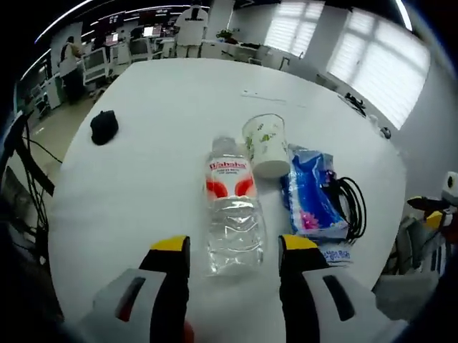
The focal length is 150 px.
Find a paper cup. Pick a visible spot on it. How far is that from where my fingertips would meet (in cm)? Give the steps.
Where the fingertips would meet: at (231, 228), depth: about 12.4 cm
Paper cup: at (262, 131), depth: about 20.2 cm
Ahead = object depth - fingertip depth = 20.2 - 12.4 = 7.8 cm
Right of the fingertips: about 4.2 cm
Down from the fingertips: about -10.3 cm
Distance = sqrt(ahead^2 + right^2 + down^2) = sqrt(7.8^2 + 4.2^2 + (-10.3)^2) = 13.6 cm
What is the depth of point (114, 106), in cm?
27.2
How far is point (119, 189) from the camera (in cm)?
16.1
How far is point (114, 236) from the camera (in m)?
0.124
